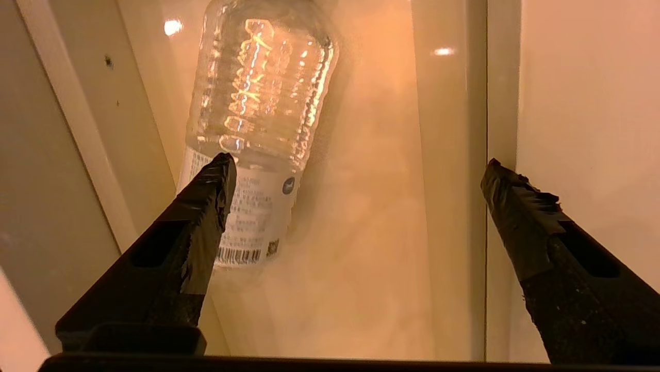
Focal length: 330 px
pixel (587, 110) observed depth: 11.9 cm.
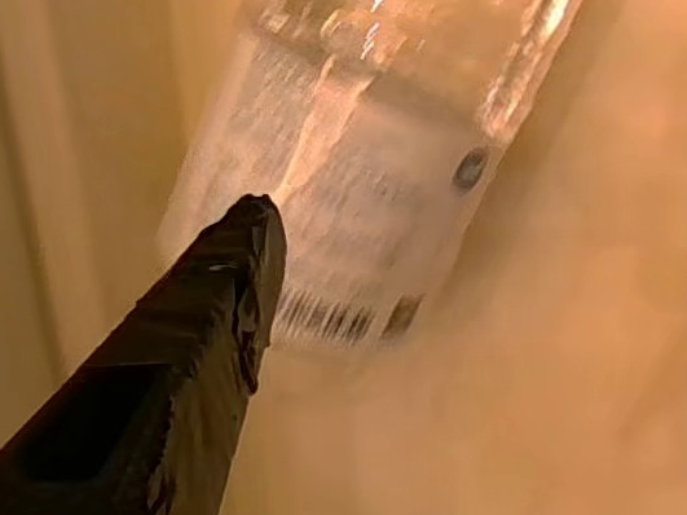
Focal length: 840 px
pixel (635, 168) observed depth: 24.2 cm.
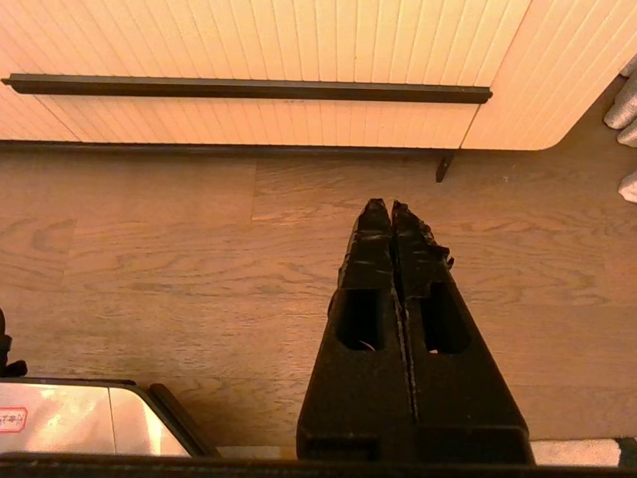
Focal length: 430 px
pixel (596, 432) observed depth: 62.1 cm.
